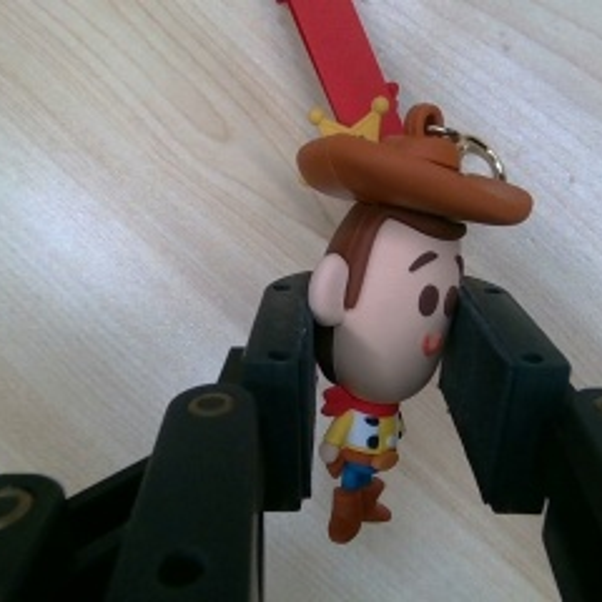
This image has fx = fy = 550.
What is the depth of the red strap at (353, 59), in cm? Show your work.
Real size ≈ 1.7 cm
Opposite edges: (319, 77), (373, 50)
Size in the image = √((373 - 319)² + (77 - 50)²) = 60 px
Depth = focal length × real size / size in the image = 550 × 1.7 / 60 = 15.6 cm
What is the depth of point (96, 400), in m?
0.178
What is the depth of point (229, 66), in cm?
17.4
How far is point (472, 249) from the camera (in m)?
0.173
